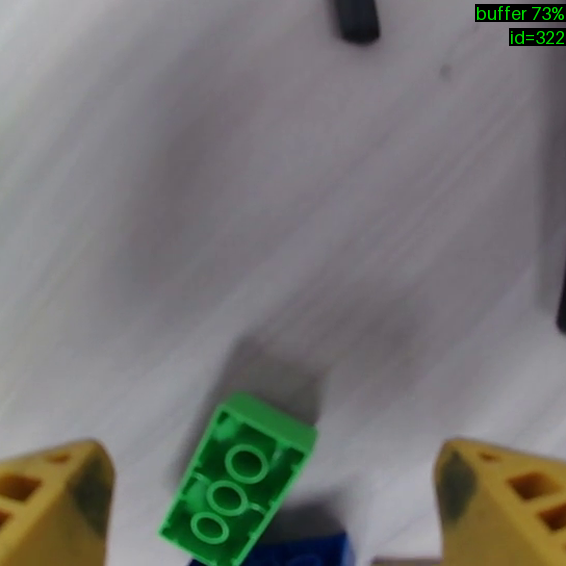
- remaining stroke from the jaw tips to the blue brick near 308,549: 0.9 centimeters
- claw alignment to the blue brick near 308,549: right: 0.9 centimeters, down: 7.2 centimeters
